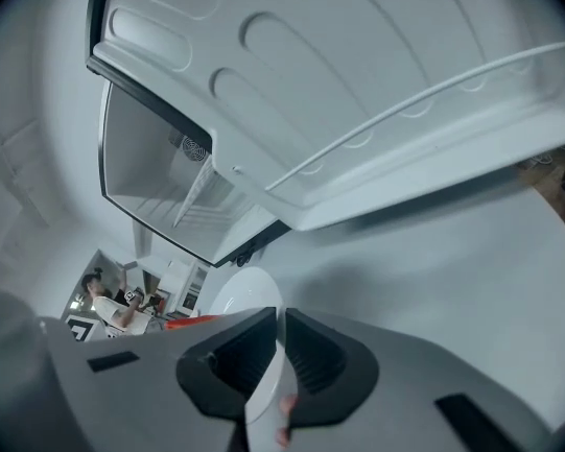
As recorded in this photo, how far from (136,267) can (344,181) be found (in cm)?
332.1

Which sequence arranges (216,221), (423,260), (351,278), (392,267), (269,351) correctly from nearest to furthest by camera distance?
1. (269,351)
2. (423,260)
3. (392,267)
4. (351,278)
5. (216,221)

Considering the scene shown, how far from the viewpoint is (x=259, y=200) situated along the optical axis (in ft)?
0.52

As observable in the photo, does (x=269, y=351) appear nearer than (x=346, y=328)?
No

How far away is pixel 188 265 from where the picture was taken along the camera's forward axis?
150.7 centimetres

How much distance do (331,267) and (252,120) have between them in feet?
0.68

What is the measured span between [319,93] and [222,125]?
0.10 meters

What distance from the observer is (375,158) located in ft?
0.45

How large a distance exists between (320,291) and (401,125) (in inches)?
8.36

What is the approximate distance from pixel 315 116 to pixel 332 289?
0.20 m

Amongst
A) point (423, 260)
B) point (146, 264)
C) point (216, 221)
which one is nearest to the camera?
point (423, 260)

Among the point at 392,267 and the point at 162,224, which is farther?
the point at 162,224

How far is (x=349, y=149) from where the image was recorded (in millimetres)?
139

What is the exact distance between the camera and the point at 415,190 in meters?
0.10

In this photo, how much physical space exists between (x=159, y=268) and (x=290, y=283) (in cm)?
278.0

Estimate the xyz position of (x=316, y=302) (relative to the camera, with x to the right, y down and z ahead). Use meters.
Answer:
(0.048, 0.105, 0.202)

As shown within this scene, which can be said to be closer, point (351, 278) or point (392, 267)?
point (392, 267)

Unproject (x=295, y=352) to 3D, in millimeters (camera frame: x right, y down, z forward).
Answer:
(8, 84, 87)

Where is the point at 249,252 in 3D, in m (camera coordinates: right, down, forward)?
(-0.095, 0.074, 0.438)

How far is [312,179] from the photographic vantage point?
7.08 inches

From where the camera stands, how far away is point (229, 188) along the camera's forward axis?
0.52 m

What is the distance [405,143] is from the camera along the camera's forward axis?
0.371 ft

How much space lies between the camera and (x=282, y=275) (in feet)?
0.96
